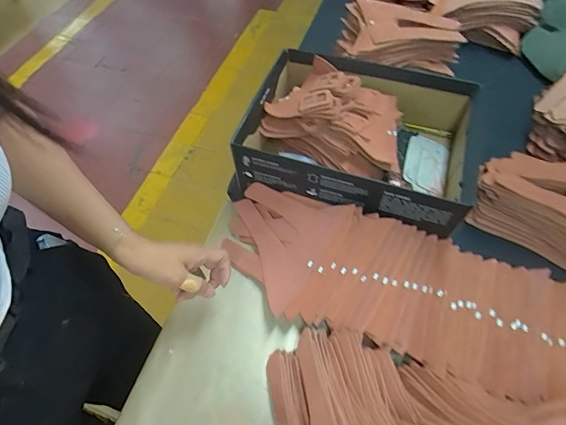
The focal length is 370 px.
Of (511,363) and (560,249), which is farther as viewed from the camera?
(560,249)

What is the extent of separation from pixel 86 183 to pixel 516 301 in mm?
571

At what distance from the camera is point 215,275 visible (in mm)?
495

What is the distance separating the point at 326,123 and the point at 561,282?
1.339ft

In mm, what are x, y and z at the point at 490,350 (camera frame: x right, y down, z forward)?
(259, 172, 463)

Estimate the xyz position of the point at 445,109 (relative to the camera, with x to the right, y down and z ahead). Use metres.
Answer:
(0.278, -0.176, 0.634)

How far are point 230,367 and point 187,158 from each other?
127.1 cm

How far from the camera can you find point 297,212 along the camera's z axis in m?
0.566

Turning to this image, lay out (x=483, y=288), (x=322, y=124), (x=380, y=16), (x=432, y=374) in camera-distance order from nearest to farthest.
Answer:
(x=432, y=374), (x=483, y=288), (x=322, y=124), (x=380, y=16)

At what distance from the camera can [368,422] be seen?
35.6cm

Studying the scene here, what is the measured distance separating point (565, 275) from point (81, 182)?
65.0 cm

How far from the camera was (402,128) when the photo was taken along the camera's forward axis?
0.680m

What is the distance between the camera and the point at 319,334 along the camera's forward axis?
0.479 metres

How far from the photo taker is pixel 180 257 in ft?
1.483

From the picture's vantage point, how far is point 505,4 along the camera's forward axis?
76.7 centimetres

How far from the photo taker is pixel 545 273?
0.525 metres

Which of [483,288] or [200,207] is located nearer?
[483,288]

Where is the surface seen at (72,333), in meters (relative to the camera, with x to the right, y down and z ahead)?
(-0.224, 0.129, 0.394)

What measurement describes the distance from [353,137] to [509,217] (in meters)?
0.256

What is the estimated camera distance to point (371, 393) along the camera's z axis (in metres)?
0.387

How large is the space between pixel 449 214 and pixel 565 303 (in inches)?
8.44

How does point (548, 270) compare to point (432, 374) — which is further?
point (548, 270)

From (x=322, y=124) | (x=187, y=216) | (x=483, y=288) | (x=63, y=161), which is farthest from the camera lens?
(x=187, y=216)
